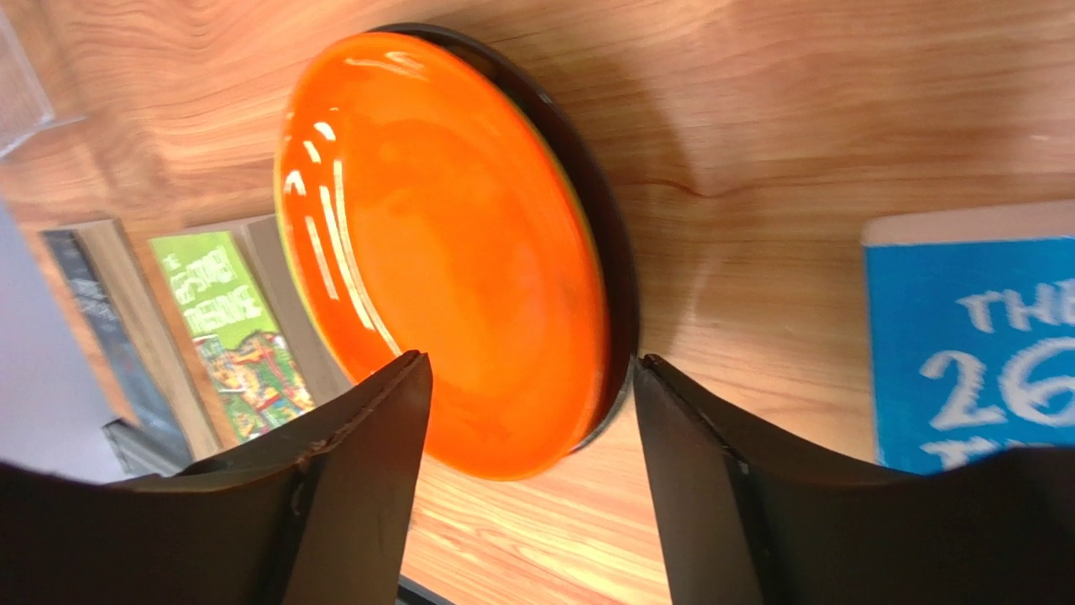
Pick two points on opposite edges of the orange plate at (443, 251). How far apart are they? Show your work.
Physical size ≈ 14.6 cm
Opposite edges: (329, 47), (557, 462)
Size in the image = √((557 − 329)² + (462 − 47)²) = 474 px
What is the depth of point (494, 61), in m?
0.150
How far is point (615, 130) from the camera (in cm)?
15.4
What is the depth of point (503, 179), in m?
0.158
